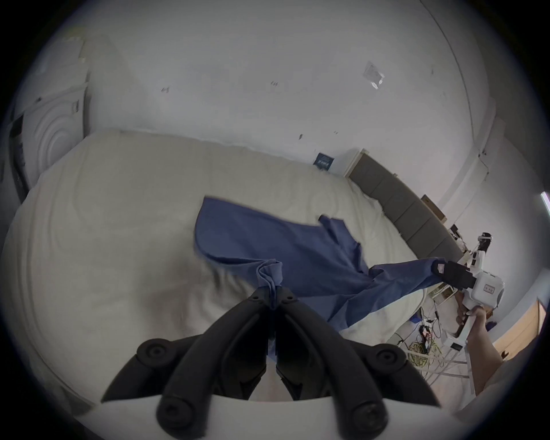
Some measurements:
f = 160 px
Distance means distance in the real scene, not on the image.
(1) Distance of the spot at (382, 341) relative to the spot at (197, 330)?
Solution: around 20.0 in
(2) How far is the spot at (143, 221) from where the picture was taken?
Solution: around 12.2 in
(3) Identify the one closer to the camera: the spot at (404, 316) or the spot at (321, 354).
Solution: the spot at (321, 354)
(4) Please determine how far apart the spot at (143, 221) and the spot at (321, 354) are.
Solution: around 17.0 in
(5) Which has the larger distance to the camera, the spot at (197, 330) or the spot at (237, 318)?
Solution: the spot at (197, 330)
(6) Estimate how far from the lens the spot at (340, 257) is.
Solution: around 19.5 in
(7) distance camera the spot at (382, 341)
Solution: around 13.1 in
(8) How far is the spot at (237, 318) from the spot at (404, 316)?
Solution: around 28.3 in
